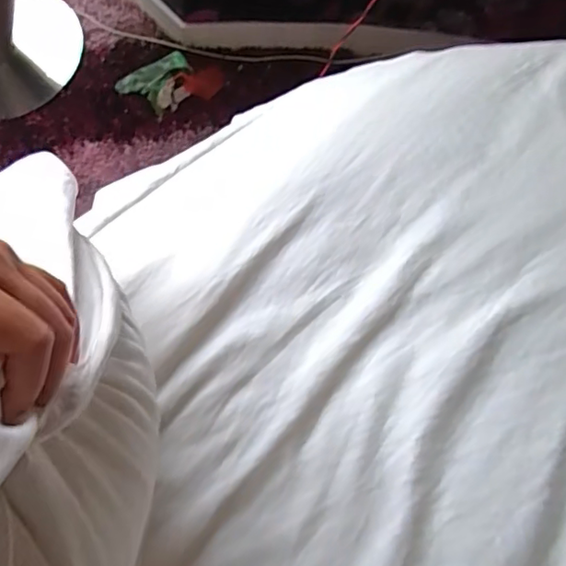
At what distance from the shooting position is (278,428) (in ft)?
1.812

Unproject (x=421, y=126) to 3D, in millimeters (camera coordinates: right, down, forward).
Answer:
(151, -174, 648)

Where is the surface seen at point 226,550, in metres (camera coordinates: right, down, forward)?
(-0.047, 0.201, 0.519)

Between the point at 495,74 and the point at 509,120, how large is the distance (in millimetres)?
77

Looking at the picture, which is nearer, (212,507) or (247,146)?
(212,507)

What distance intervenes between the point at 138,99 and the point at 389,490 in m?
0.925

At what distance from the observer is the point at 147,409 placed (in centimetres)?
36.2

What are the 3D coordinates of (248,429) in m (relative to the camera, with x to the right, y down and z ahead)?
(-0.032, 0.119, 0.550)

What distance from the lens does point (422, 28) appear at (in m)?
1.235

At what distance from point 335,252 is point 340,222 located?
32 millimetres

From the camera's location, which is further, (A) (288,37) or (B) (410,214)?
(A) (288,37)

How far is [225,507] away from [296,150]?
34.9cm

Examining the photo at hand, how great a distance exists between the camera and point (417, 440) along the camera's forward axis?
55.7cm

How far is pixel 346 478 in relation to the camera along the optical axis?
0.541 metres

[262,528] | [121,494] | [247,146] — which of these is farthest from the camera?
[247,146]

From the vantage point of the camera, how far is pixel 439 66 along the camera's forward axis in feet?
2.320

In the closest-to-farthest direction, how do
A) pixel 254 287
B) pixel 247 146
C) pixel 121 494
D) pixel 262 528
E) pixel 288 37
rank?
pixel 121 494
pixel 262 528
pixel 254 287
pixel 247 146
pixel 288 37

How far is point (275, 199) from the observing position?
616 mm

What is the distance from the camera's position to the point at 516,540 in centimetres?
54.2

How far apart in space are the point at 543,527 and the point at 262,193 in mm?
368

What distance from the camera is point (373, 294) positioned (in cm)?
59.1

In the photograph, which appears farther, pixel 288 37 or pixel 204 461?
pixel 288 37

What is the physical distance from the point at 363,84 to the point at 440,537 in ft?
1.546
